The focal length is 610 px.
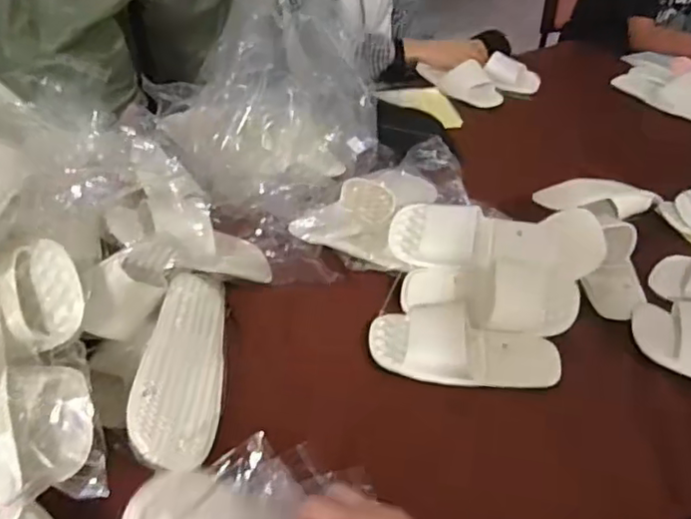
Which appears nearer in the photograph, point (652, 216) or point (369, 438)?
point (369, 438)

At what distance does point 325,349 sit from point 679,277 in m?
0.515

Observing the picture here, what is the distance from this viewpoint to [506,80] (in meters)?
1.311

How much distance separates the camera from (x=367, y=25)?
1461mm

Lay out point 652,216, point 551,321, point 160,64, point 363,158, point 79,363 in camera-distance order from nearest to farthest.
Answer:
point 79,363 < point 551,321 < point 652,216 < point 363,158 < point 160,64

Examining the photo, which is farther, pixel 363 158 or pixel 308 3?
pixel 308 3

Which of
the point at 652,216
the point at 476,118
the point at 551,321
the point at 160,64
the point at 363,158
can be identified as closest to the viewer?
the point at 551,321

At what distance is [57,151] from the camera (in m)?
0.761

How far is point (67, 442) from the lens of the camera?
0.581m

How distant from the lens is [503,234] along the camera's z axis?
2.802ft

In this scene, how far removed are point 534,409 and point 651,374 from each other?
0.517ft

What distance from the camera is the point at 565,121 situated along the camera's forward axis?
126.0 centimetres

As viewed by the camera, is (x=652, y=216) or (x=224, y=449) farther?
(x=652, y=216)

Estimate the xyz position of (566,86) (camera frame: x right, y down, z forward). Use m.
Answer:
(0.494, -0.386, 1.338)

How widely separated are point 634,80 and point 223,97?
945 mm

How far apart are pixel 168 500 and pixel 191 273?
1.027 ft

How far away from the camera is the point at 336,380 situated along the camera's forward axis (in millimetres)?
754

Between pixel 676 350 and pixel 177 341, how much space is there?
2.005 ft

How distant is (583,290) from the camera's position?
838 mm

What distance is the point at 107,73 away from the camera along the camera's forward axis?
1893mm

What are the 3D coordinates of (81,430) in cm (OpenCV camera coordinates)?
(-24.7, 16.0, 57.5)

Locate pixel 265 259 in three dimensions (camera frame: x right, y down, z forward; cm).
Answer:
(-11.1, 0.1, 84.7)

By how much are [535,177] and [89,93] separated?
1307 mm
